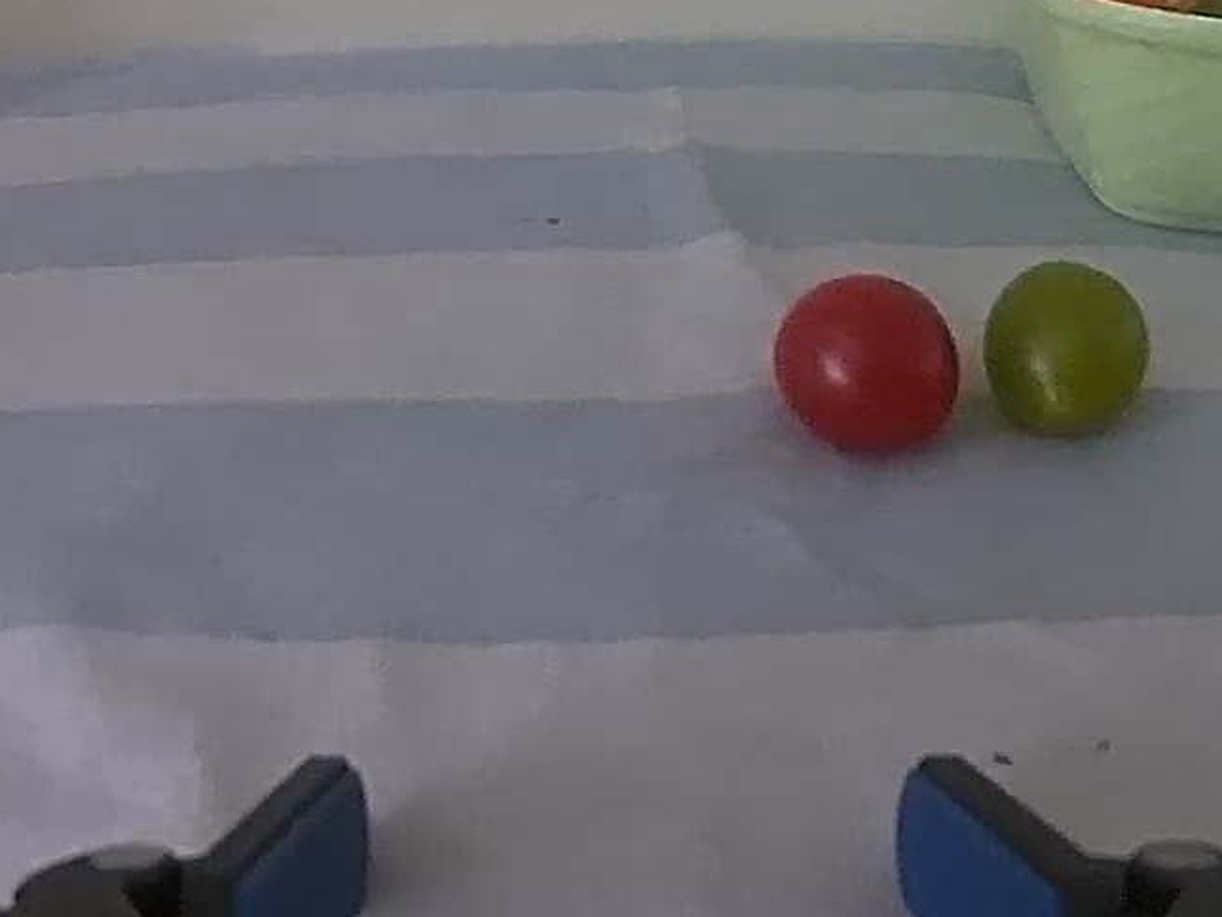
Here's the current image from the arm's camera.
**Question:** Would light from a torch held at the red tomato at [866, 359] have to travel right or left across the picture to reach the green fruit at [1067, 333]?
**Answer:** right

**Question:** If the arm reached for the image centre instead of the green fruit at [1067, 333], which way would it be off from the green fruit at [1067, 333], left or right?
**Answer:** left

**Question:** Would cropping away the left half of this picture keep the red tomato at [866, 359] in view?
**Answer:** yes

